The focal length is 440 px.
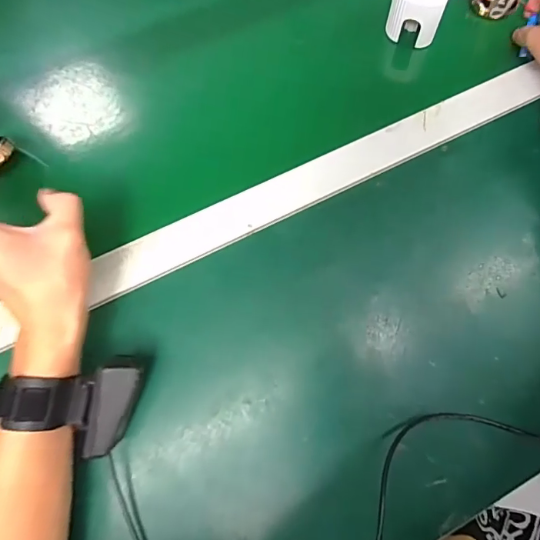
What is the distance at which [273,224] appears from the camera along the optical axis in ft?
1.354

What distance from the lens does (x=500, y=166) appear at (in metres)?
0.395

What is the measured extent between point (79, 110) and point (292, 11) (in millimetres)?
257

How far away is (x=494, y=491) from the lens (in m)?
0.362

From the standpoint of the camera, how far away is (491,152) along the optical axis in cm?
39.9

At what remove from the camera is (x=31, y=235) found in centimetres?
33.4

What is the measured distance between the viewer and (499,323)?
14.97 inches

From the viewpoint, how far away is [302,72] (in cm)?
49.2

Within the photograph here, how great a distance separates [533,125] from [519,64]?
0.285 ft

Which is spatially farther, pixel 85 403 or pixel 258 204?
pixel 258 204

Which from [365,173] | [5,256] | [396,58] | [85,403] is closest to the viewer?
[5,256]

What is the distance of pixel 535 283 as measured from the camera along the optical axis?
14.82 inches

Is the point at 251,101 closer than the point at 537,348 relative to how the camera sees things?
No

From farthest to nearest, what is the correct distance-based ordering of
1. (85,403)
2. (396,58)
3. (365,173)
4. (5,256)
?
(396,58), (365,173), (85,403), (5,256)

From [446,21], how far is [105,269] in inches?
18.19

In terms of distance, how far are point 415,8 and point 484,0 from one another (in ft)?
0.350

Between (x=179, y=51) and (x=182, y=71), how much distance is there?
2.3 centimetres

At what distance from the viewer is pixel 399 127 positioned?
0.428 meters

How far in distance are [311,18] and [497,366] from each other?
424 mm

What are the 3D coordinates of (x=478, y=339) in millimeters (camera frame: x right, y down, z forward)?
(192, 61, 383)

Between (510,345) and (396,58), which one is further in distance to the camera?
(396,58)

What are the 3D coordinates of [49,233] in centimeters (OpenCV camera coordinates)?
(-15.2, -3.0, 34.0)

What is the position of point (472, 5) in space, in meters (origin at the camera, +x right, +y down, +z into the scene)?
(0.239, -0.311, 0.451)
